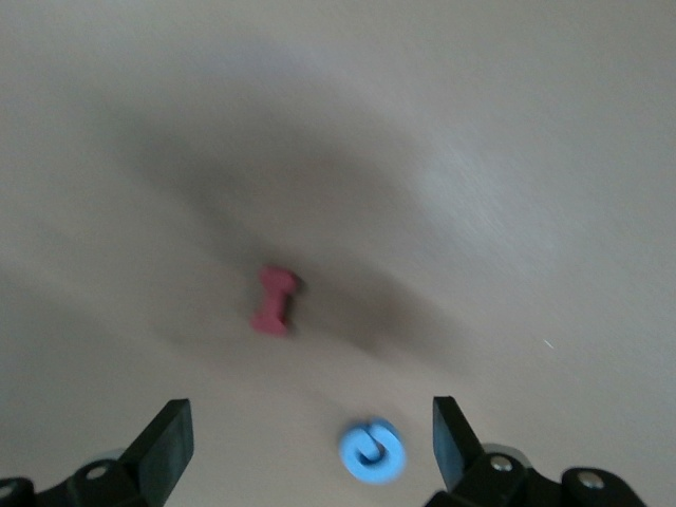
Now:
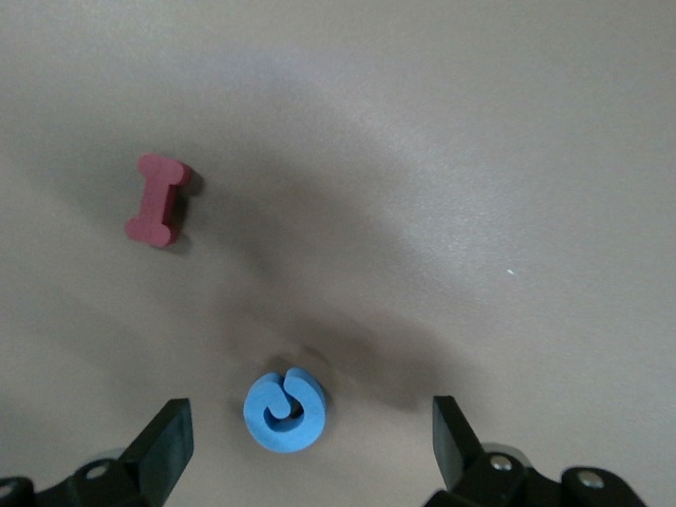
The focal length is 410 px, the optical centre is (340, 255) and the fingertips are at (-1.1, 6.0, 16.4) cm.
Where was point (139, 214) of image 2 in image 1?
[262, 315]
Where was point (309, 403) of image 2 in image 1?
[390, 444]
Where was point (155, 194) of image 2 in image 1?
[273, 300]
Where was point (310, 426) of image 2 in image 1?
[392, 463]
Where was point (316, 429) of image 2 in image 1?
[397, 465]
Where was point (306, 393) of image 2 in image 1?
[387, 437]
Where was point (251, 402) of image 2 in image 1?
[345, 445]
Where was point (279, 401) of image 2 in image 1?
[367, 445]
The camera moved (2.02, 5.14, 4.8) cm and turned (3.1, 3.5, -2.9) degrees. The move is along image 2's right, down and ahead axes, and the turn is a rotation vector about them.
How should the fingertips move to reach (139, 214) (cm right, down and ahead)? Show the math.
In image 1: (262, 315)
Lens distortion: small
Without the rotation = (262, 315) rotated by (-3.1, -3.5, 2.9) degrees = (231, 334)
Parallax in y = 334 - 214 = 120 px
Pixels from centre = 334 - 255 = 79 px
Depth = (focal length * move down - pixels from centre * move ahead) / parallax = (410 * 5.14 - 79 * 4.8) / 120 = (2107.4 - 379.2) / 120 = 1728.2 / 120 = 14.4 cm
Right of the camera = (x - centre x) * depth / focal length = (139 - 340) * 14.4 / 410 = -7.1 cm
Down from the camera = (y - centre y) * depth / focal length = (214 - 255) * 14.4 / 410 = -1.4 cm
From the fingertips = (right, down, depth) - fingertips = (-7.1, -1.4, 14.4) - (-1.1, 6.0, 16.4) = (-6.0, -7.4, -2.0) cm
Between the fingers? no
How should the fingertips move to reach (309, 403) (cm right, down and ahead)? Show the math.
In image 1: (390, 444)
Lens distortion: small
Without the rotation = (390, 444) rotated by (-3.1, -3.5, 2.9) degrees = (355, 472)
Parallax in y = 472 - 403 = 69 px
Pixels from centre = 472 - 255 = 217 px
Depth = (focal length * move down - pixels from centre * move ahead) / parallax = (410 * 5.14 - 217 * 4.8) / 69 = (2107.4 - 1041.6) / 69 = 1065.8 / 69 = 15.4 cm
Right of the camera = (x - centre x) * depth / focal length = (309 - 340) * 15.4 / 410 = -1.2 cm
Down from the camera = (y - centre y) * depth / focal length = (403 - 255) * 15.4 / 410 = 5.6 cm
From the fingertips = (right, down, depth) - fingertips = (-1.2, 5.6, 15.4) - (-1.1, 6.0, 16.4) = (-0.1, -0.4, -1.0) cm
Between the fingers? yes
